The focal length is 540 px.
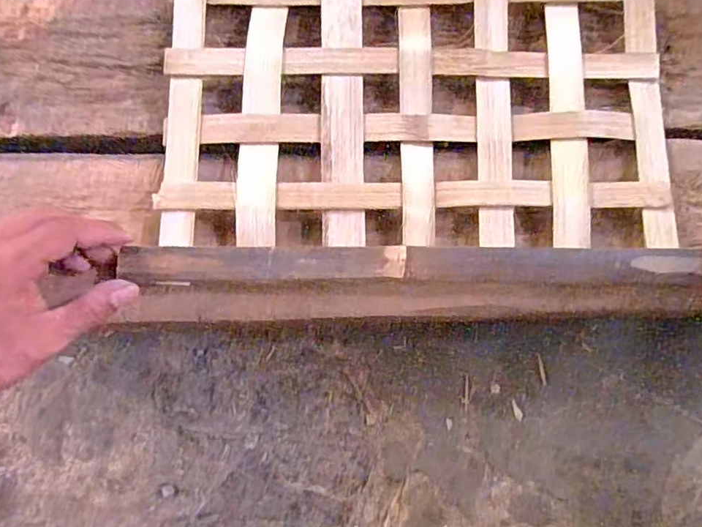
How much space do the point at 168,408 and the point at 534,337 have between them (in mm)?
285

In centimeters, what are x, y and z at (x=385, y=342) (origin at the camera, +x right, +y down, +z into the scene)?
(2.7, 6.1, 41.3)

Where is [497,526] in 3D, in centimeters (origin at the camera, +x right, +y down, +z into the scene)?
(10.9, 19.6, 38.8)

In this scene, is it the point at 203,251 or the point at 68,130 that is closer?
the point at 203,251

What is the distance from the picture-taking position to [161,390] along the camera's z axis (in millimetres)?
421

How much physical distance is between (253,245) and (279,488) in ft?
0.60

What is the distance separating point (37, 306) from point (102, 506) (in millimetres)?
178

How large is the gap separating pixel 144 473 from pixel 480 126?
1.163ft

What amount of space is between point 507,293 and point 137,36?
0.32 m

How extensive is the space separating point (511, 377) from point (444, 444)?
0.07m

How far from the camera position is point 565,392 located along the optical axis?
40.0 cm

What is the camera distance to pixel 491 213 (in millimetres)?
360

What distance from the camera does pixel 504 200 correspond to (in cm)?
36.1

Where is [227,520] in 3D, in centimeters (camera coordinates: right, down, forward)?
(-9.0, 19.0, 40.2)

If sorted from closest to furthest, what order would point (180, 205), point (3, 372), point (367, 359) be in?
1. point (3, 372)
2. point (180, 205)
3. point (367, 359)

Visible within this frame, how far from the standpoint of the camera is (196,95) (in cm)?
38.3

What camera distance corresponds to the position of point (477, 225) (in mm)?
359

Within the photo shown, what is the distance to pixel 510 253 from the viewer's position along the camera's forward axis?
354 millimetres

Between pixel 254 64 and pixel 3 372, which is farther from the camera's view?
pixel 254 64

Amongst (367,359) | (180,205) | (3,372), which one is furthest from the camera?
(367,359)

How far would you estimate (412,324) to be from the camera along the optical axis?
41.3 cm

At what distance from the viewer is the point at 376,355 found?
1.352ft

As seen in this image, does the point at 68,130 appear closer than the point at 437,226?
No
